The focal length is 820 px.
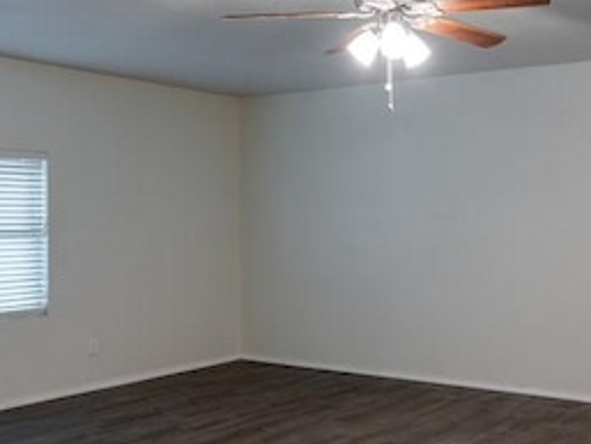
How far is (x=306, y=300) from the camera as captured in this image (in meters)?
7.19

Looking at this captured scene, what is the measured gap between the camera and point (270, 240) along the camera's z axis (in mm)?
7443

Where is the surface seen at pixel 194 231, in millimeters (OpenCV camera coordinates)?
(-847, 79, 7180)

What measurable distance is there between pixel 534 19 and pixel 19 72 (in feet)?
11.8

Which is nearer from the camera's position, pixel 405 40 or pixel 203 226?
pixel 405 40

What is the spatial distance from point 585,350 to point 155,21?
11.7 ft

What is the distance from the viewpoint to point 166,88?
6.91 metres

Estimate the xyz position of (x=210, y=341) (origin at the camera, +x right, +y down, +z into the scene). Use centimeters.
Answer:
(-73, 106, 735)

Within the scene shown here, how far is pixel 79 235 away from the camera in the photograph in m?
6.33

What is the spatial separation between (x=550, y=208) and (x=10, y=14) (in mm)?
3671

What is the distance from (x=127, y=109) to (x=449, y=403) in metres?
3.37

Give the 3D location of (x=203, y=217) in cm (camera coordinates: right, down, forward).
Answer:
(-78, -4, 727)

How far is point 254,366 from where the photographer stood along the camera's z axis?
23.6ft

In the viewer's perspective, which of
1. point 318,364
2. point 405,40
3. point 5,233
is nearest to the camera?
point 405,40

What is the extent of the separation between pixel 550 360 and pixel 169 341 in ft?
10.3

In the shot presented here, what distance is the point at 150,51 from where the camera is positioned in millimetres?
5496

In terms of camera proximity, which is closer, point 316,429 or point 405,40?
point 405,40

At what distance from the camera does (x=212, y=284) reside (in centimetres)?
737

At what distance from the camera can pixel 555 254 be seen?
5.68 meters

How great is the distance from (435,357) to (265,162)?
238 cm

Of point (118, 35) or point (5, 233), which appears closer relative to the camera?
point (118, 35)

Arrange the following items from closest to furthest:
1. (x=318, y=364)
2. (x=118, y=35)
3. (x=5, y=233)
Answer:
(x=118, y=35) → (x=5, y=233) → (x=318, y=364)

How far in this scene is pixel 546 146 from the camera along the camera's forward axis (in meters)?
5.72
